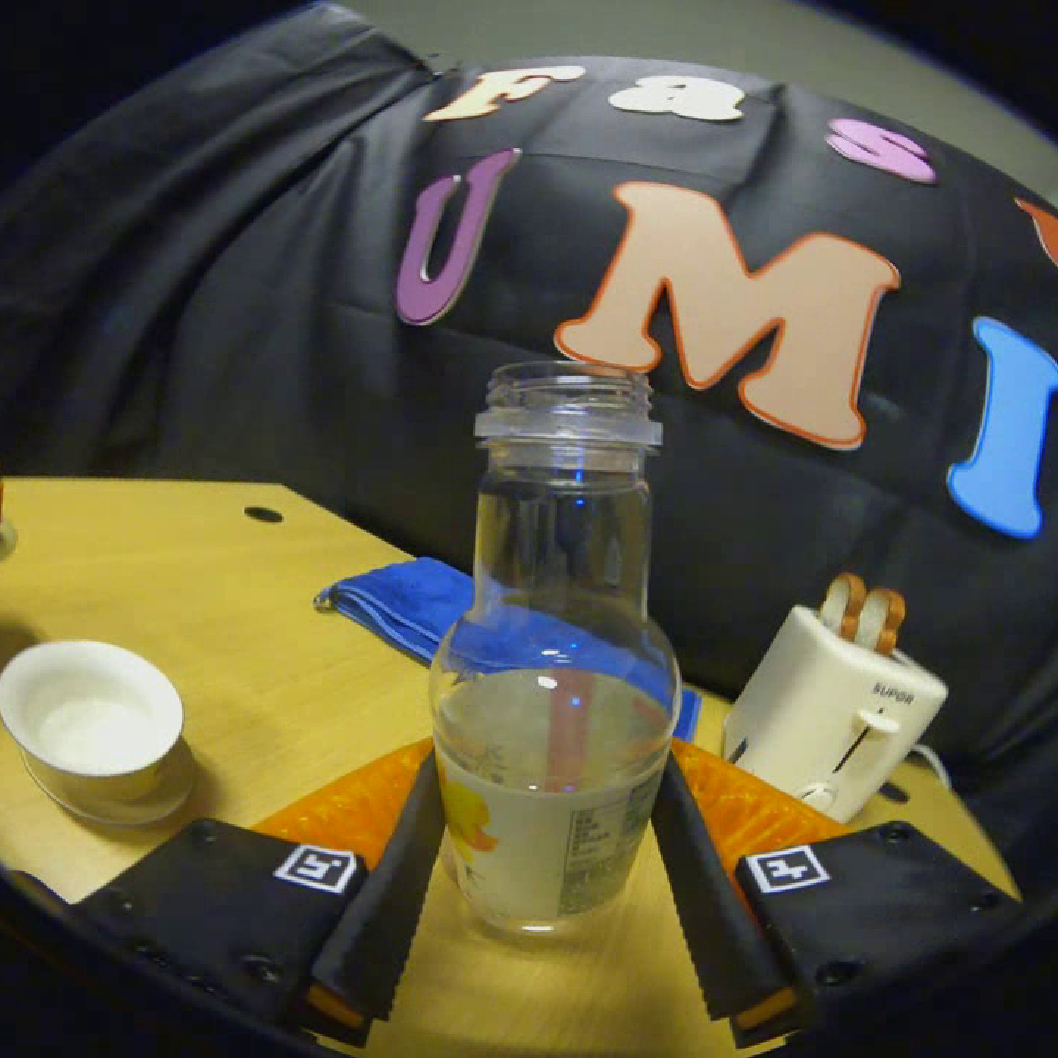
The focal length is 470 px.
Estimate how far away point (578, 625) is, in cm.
9.6
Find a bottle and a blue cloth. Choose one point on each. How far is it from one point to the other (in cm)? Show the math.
Bottle: at (553, 678), depth: about 9.2 cm
Blue cloth: at (403, 600), depth: about 42.8 cm
Difference in the image plane: about 15.0 cm
Depth difference = 42.8 - 9.2 = 33.6 cm
Straight-line distance = sqrt(difference in the image plane^2 + depth difference^2) = sqrt(15.0^2 + 33.6^2) = 36.8 cm
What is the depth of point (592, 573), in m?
0.095
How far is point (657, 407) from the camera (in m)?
0.499
